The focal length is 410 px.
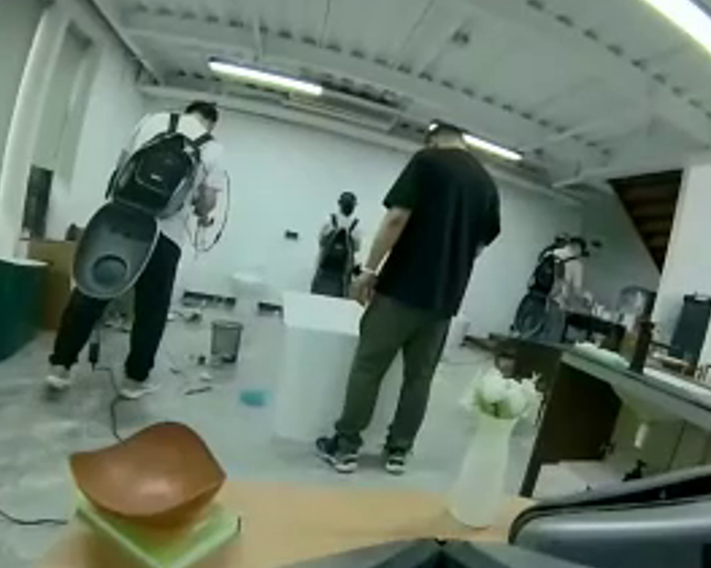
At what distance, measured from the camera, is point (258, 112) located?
516.9cm

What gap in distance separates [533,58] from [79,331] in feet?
12.63

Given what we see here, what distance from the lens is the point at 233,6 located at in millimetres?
3515

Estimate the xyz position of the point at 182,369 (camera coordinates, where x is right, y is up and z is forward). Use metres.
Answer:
(-1.194, -0.554, 2.714)

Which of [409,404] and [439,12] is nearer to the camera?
[409,404]

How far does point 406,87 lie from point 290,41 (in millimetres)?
1260

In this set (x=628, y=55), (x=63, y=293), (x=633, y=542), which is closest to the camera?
(x=633, y=542)

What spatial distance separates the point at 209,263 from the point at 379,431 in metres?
4.09

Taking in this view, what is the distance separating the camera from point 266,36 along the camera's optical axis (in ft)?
12.81

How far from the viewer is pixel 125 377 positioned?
7.578 feet

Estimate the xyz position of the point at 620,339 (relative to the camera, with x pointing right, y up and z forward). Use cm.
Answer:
(271.5, -51.7, 361.5)

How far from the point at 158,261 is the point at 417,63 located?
10.400 feet

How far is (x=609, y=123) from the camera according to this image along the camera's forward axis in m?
3.73

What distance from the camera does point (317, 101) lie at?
16.586 ft

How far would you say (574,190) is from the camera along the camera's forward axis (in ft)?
16.81

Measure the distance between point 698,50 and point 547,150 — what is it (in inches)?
100.31

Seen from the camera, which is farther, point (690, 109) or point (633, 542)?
point (690, 109)

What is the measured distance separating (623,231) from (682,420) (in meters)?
4.92

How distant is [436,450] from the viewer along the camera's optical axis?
83.38 inches

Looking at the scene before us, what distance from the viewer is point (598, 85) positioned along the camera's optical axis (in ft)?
10.40

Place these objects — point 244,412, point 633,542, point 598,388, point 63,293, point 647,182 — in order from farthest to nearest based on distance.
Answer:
point 647,182, point 63,293, point 244,412, point 598,388, point 633,542

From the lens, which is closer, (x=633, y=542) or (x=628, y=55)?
(x=633, y=542)

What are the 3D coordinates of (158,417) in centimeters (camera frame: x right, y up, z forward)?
(-102.0, -64.7, 195.3)
